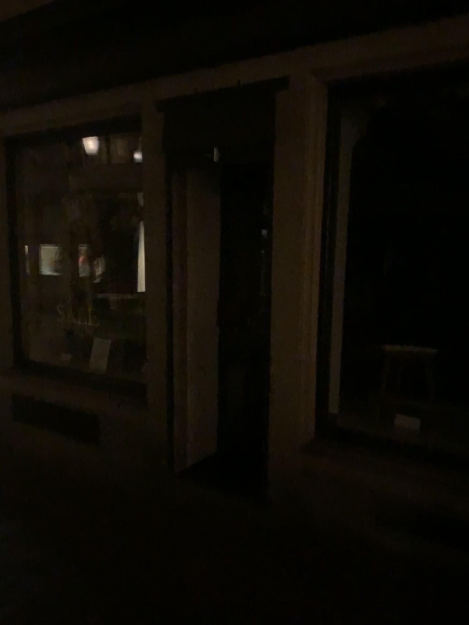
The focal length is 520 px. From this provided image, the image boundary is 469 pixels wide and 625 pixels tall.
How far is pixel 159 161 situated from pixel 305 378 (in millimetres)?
1641

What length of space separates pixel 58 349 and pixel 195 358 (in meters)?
1.64

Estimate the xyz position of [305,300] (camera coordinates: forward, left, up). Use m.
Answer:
(2.93, -0.41, 0.03)

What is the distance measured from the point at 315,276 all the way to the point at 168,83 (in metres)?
1.52

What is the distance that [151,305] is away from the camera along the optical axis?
3.44 m

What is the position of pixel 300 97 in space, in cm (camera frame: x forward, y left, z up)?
(278, -36, 111)

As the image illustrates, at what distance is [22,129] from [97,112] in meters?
0.91

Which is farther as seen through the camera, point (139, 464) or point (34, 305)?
point (34, 305)

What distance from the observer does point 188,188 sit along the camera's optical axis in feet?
11.8

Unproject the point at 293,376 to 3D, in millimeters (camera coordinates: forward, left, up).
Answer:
(3031, -348, -410)

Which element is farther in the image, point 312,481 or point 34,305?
point 34,305

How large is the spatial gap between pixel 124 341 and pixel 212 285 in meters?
1.23

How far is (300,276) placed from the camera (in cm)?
292

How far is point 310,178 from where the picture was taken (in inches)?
112

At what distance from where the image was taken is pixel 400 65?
8.20 ft

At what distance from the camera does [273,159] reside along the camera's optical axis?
115 inches

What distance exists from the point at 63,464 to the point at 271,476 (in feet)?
5.79

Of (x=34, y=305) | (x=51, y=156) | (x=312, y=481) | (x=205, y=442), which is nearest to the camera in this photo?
(x=312, y=481)

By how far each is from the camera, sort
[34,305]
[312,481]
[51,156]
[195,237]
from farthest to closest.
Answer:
[34,305] → [51,156] → [195,237] → [312,481]

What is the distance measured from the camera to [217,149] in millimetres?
3137

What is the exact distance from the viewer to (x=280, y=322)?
3023 mm

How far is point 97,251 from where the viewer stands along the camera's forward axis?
15.3 feet
